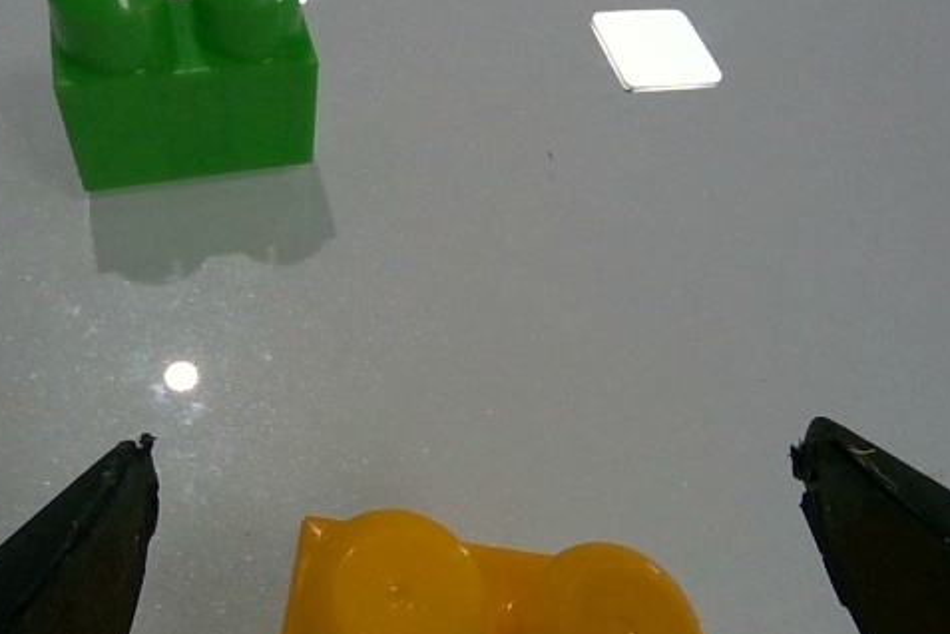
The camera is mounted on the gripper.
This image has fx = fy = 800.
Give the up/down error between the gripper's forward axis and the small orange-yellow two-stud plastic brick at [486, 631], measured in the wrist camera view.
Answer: down: 3.3 cm
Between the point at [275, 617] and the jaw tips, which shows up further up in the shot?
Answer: the jaw tips
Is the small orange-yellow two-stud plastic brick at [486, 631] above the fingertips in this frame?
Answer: no
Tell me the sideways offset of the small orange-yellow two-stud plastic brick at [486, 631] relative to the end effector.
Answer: right: 0.6 cm
